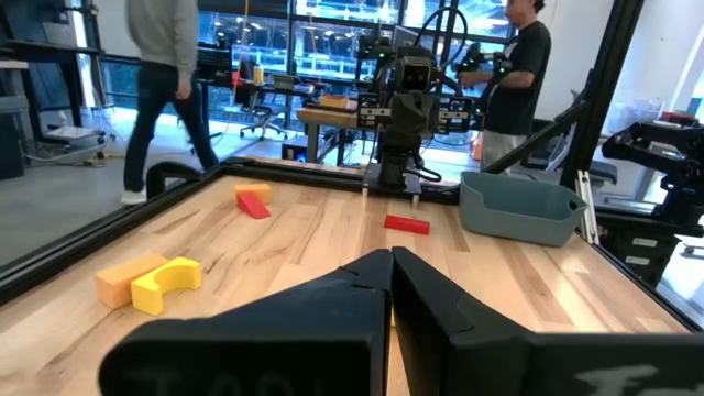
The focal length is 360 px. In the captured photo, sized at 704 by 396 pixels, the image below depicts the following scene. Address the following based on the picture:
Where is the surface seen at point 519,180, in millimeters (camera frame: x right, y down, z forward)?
(326, -41, 706)

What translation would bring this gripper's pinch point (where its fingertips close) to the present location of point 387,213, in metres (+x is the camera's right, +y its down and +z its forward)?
(0.051, 0.005, 0.567)

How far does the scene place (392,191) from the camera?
750 mm

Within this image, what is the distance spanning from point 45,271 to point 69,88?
475.6 cm

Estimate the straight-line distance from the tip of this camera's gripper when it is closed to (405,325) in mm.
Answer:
26

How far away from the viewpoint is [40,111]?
3.665m

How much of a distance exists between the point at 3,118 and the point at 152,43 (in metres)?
1.644

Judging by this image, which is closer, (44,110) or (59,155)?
(59,155)

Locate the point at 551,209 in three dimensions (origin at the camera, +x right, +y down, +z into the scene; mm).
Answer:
(383, 16, 692)

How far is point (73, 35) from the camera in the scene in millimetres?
3772

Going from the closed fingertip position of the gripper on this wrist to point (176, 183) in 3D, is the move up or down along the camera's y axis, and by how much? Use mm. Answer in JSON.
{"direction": "up", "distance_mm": 53}

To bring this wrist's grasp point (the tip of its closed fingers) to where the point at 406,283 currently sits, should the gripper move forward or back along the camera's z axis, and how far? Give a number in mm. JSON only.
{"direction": "back", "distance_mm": 27}

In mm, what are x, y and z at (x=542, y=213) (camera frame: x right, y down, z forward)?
(373, 25, 707)

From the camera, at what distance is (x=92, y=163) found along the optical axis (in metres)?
3.406

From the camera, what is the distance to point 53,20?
3.557 meters

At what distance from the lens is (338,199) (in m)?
0.719

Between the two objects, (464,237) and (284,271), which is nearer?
(284,271)

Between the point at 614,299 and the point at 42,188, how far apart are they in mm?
3616

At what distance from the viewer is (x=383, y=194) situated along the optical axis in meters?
0.775

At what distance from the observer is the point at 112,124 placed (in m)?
4.549

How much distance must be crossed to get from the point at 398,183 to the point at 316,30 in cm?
416.1

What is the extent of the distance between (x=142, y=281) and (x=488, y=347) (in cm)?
38.4

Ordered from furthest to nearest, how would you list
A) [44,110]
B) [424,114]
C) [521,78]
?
[44,110]
[521,78]
[424,114]

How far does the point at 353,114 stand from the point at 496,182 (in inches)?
60.75

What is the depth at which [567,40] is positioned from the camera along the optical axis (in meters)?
3.709

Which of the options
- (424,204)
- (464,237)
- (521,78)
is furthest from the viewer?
(521,78)
